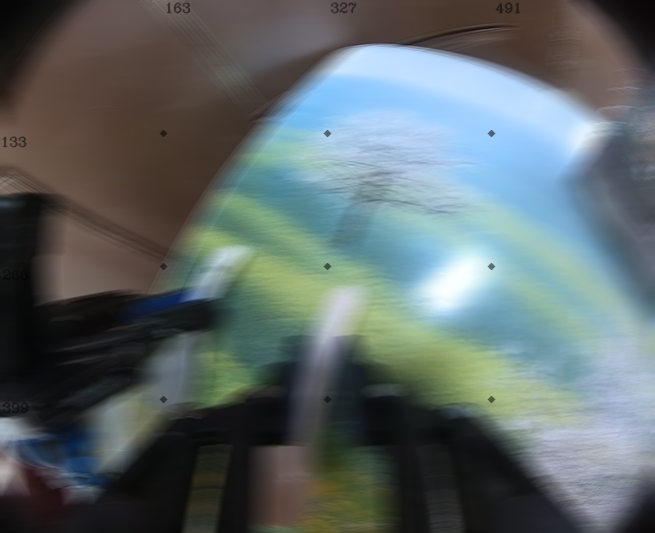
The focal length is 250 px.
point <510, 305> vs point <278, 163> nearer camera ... point <510, 305>
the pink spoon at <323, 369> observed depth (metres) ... 0.119
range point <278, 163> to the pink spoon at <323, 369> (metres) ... 0.154
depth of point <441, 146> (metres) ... 0.142
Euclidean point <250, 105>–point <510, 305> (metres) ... 0.324
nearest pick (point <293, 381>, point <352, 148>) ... point <293, 381>
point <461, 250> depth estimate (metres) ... 0.123
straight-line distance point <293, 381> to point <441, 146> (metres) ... 0.166
